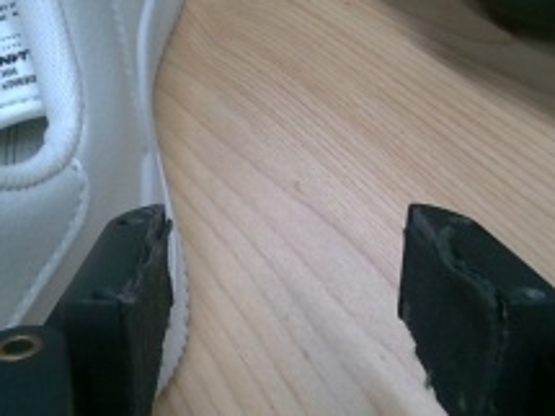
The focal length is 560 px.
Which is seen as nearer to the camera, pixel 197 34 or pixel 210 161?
pixel 210 161

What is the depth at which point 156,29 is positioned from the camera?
0.668 ft

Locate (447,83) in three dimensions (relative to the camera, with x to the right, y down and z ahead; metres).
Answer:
(0.058, -0.043, 0.198)

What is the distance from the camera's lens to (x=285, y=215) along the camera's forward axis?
180 mm

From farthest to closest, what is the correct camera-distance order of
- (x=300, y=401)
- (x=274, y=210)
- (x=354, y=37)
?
(x=354, y=37), (x=274, y=210), (x=300, y=401)

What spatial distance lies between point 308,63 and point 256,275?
87 mm

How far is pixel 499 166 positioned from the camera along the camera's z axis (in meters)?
0.18

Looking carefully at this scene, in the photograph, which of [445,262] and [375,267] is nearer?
[445,262]

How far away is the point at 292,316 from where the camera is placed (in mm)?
162

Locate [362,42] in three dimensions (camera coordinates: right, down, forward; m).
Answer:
(0.031, -0.062, 0.214)

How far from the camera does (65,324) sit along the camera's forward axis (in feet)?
0.23

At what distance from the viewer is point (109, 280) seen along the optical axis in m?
0.07

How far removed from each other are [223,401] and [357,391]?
3.6 cm

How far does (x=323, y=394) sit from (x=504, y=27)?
0.15 metres

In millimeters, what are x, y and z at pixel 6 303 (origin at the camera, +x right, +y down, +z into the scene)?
(-48, 17, 96)

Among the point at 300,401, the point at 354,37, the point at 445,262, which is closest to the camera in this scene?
the point at 445,262

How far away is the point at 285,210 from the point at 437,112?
0.203 feet

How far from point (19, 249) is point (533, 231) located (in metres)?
0.14

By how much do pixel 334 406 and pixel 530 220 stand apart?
0.08m

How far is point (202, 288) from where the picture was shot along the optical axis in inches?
6.72

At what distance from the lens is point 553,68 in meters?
0.20

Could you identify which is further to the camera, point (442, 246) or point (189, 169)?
point (189, 169)

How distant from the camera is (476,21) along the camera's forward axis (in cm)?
21.1
